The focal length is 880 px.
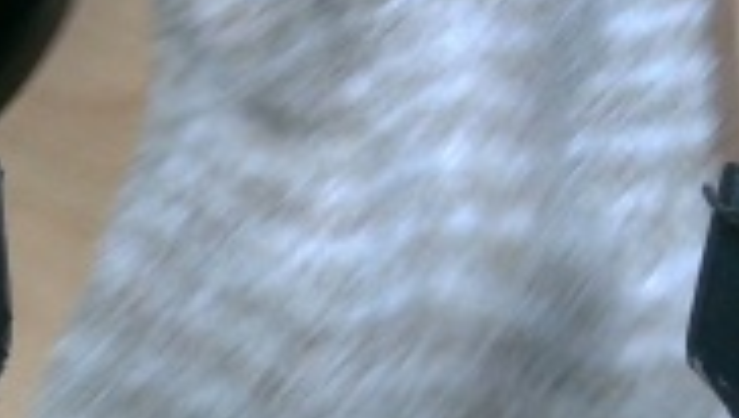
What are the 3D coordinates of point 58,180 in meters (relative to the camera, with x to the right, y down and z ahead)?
(-0.076, -0.007, 0.207)

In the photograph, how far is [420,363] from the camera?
13.9cm

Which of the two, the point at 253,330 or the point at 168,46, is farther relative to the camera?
the point at 168,46

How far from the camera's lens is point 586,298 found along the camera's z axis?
0.155 m

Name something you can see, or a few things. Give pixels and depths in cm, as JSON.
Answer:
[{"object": "little cloth pouch", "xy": [420, 257], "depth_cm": 14.7}]

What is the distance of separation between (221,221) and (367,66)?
0.041 metres

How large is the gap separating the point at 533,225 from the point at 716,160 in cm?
4.8

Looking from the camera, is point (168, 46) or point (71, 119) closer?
point (168, 46)

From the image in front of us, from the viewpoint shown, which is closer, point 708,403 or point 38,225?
point 708,403

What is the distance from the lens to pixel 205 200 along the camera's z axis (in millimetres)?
162

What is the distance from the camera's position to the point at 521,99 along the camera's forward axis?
0.161 m

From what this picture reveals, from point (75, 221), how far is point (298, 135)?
2.52 inches

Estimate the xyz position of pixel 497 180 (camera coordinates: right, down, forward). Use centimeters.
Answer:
(2.1, -0.5, 15.3)

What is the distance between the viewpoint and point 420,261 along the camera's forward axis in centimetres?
14.7

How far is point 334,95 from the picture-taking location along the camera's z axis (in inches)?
6.72

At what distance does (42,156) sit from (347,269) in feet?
0.321

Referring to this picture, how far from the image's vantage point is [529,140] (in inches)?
6.24

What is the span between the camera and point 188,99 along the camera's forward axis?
174mm
